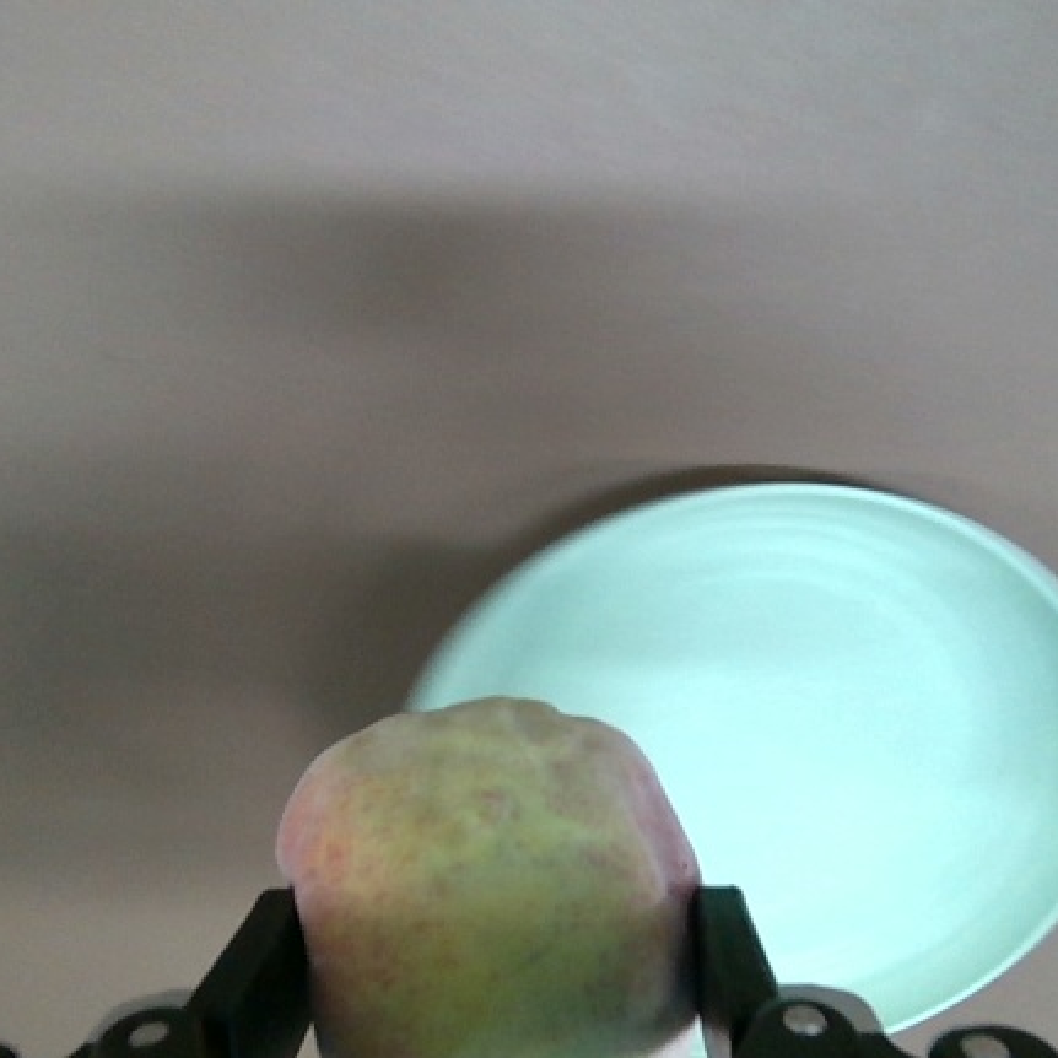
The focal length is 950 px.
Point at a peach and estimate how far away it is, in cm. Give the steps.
Position in the image: (487, 857)
Edges: (312, 981), (691, 900)
Apparent size = √((691 - 312)² + (981 - 900)²) = 388 px
Actual size ≈ 5.8 cm
Depth = focal length · actual size / apparent size = 950 · 5.8 / 388 = 14.2 cm
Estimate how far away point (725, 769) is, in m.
0.31
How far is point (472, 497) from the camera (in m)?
0.28
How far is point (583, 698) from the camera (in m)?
0.30
